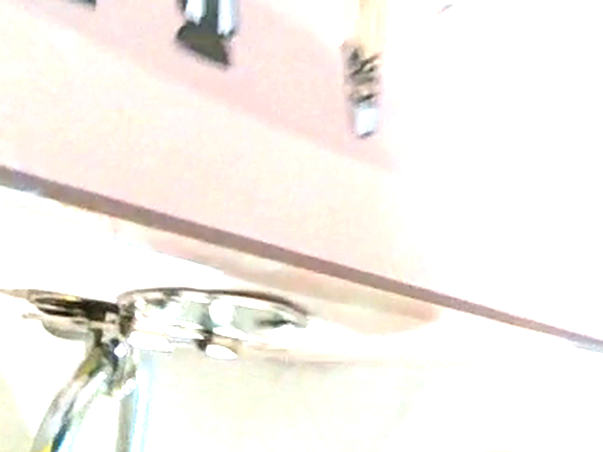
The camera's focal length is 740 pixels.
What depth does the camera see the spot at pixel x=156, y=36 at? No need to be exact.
6 centimetres.

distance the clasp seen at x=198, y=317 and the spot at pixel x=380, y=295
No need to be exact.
2 centimetres.

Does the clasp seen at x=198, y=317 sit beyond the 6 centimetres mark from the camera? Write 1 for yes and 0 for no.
1

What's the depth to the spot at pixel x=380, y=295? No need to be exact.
8 centimetres.

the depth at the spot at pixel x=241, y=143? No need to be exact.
7 centimetres.

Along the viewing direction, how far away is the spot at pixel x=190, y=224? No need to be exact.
6 centimetres.

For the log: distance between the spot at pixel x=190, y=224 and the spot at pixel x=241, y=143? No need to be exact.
1 centimetre.

